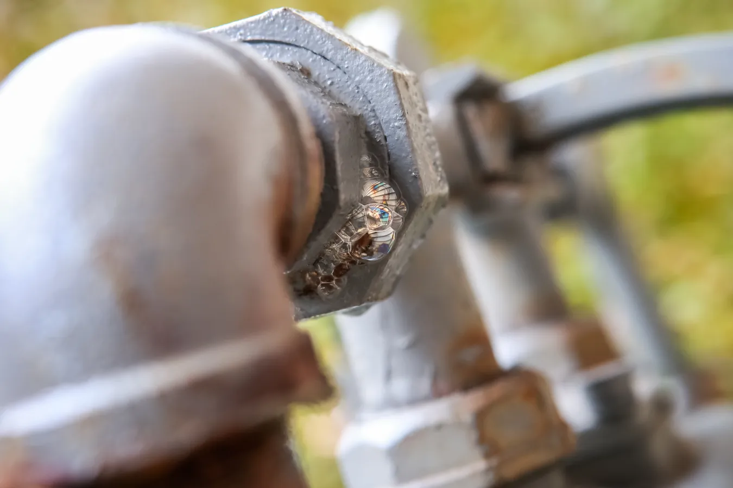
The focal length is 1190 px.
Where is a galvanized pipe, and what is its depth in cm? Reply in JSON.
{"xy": [621, 275], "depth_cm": 35.8}
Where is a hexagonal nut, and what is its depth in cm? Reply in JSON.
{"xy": [381, 142], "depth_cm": 18.1}
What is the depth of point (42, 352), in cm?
13.8
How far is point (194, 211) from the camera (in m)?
0.142
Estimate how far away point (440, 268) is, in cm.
22.0
